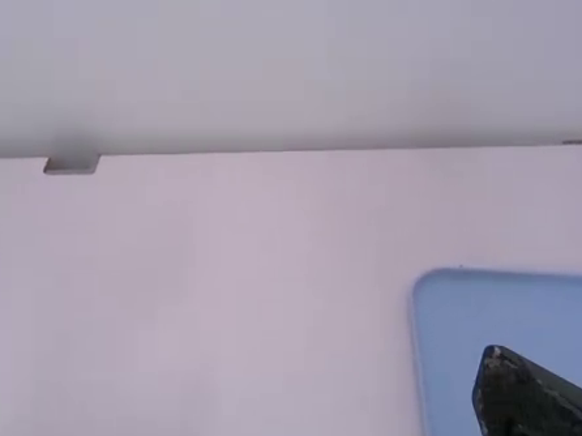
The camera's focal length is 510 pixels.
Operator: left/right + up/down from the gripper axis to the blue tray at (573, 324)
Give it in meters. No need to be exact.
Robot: right 0.28 meters / down 0.20 meters
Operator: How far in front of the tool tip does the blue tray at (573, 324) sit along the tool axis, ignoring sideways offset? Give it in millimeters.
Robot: 250 millimeters
